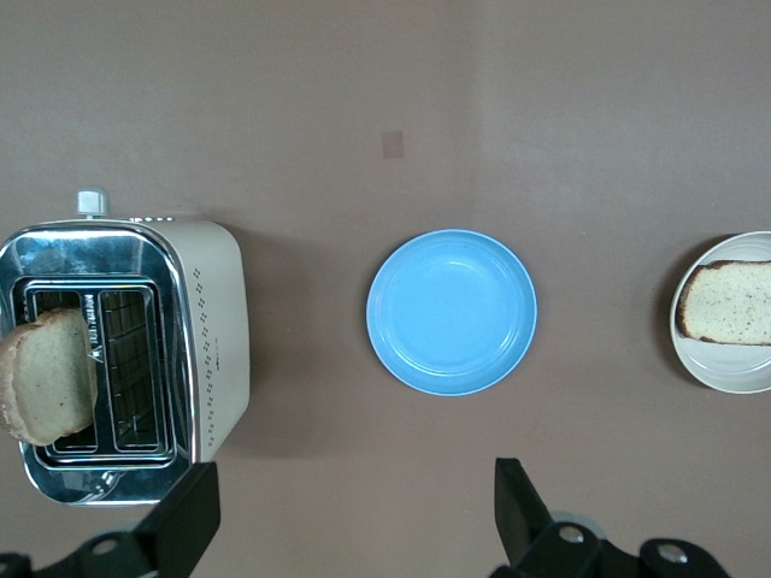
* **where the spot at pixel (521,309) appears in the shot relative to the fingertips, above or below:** above
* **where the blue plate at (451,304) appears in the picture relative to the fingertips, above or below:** above
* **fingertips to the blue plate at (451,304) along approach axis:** 39.7 cm
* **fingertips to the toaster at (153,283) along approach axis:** 21.3 cm
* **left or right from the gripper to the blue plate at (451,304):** right
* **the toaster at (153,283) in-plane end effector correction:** left: 17.9 cm, up: 5.2 cm
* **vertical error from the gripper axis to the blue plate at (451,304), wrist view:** up: 1.6 cm
